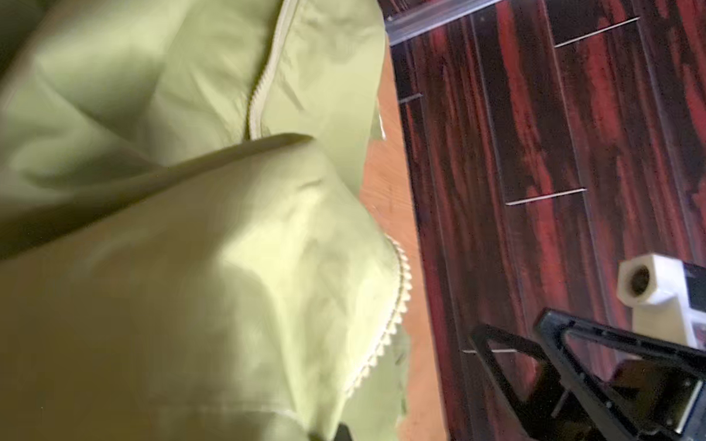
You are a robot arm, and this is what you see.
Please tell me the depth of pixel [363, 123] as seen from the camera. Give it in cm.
32.6
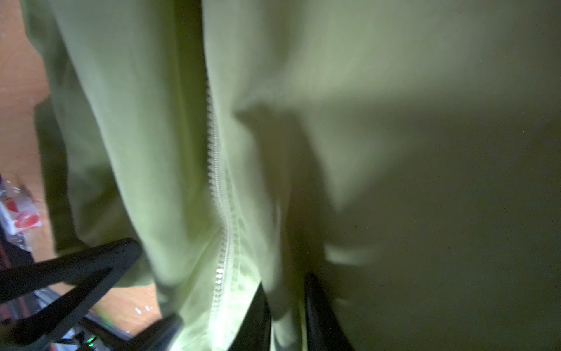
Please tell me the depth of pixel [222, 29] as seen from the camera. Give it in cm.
6.0
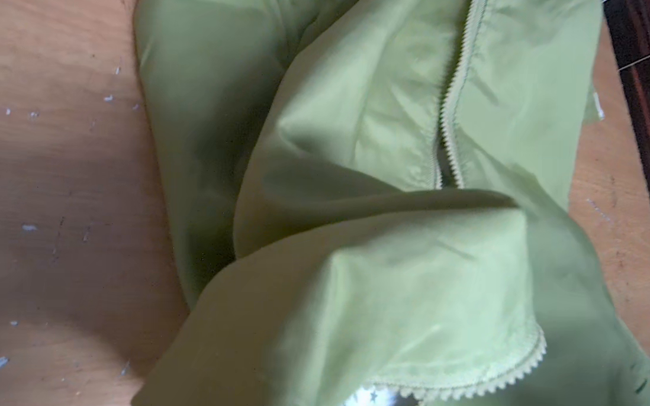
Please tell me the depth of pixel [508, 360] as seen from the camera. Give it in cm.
11.5
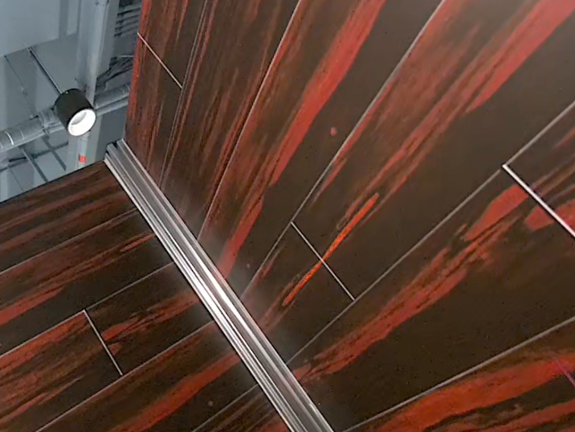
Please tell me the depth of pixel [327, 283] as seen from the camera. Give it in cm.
68.2
